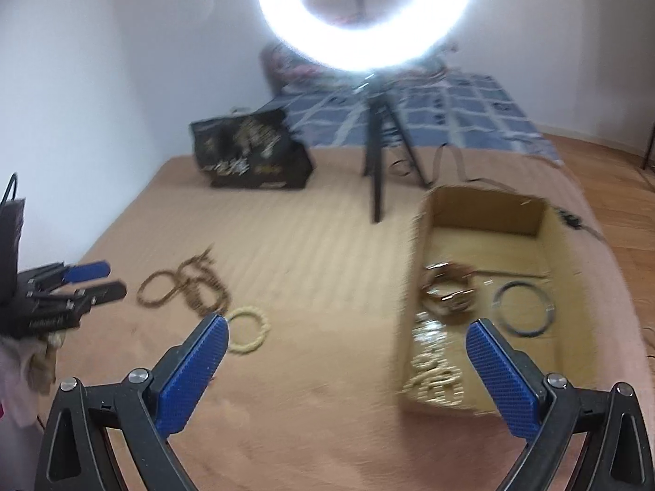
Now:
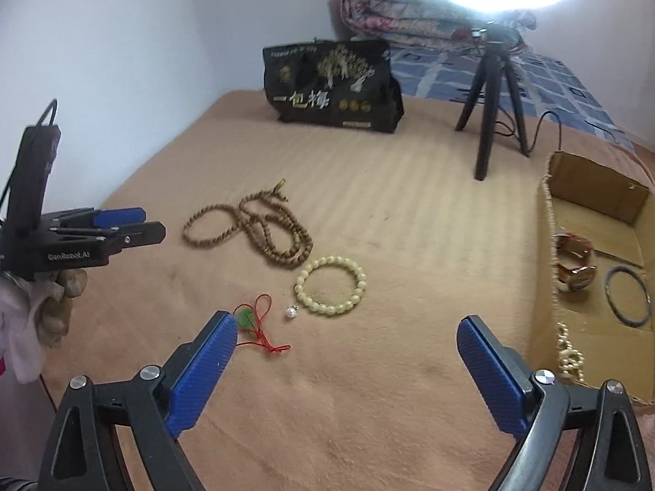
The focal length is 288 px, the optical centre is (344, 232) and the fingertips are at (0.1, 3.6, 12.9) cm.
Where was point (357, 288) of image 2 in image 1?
[261, 331]
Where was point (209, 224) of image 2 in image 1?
[156, 287]
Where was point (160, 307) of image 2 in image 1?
[126, 354]
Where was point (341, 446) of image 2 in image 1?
[255, 449]
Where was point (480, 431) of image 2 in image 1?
[362, 438]
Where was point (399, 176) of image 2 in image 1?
[303, 230]
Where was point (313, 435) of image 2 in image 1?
[236, 442]
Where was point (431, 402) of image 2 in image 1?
[318, 415]
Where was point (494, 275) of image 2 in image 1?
[375, 309]
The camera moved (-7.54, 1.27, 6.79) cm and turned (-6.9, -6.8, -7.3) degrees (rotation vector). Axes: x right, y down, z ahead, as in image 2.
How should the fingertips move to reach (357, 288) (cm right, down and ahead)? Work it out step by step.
In image 1: (261, 331)
Lens distortion: too large to triangulate
Depth by eye ≈ 24.1 cm
Right of the camera = (x − centre x) × depth / focal length = (357 − 344) × 24.1 / 288 = 1.1 cm
Down from the camera = (y − centre y) × depth / focal length = (288 − 232) × 24.1 / 288 = 4.7 cm
Offset = (right, down, depth) − fingertips = (1.1, 4.7, 24.1) − (0.1, 3.6, 12.9) = (1.0, 1.1, 11.2) cm
Between the fingers? no
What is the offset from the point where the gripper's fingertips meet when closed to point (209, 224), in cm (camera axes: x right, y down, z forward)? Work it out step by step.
In image 1: (156, 287)
Lens distortion: too large to triangulate
Depth by eye ≈ 32.6 cm
Right of the camera ≈ -16.6 cm
Down from the camera ≈ -1.0 cm
Offset = (right, down, depth) − fingertips = (-16.6, -1.0, 32.6) − (0.1, 3.6, 12.9) = (-16.7, -4.6, 19.7) cm
Between the fingers? no
